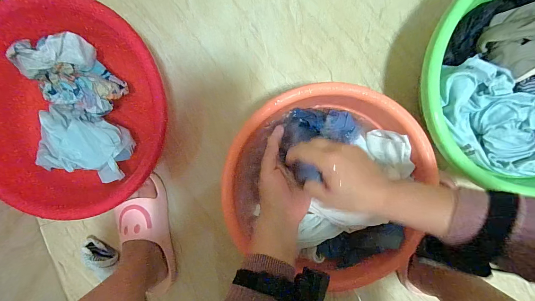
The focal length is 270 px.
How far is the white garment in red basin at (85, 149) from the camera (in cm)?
48.4
